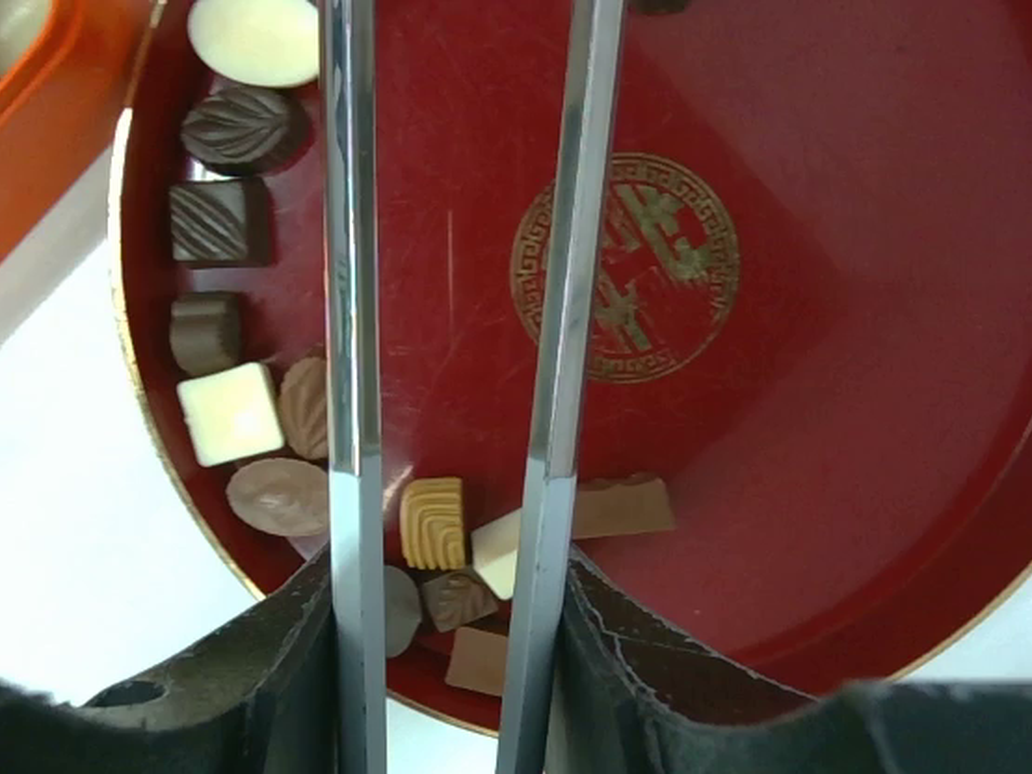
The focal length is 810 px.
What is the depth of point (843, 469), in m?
0.259
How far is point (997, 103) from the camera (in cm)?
23.6
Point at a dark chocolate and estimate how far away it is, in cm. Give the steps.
Pixel: (244, 129)
Edges: (181, 131), (305, 131)
Apparent size = 305 - 181 = 124 px
Actual size: about 3.6 cm
Depth = focal length * actual size / apparent size = 810 * 3.6 / 124 = 23.5 cm
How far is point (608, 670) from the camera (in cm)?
8.1
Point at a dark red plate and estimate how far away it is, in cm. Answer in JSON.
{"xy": [897, 185], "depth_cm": 24.2}
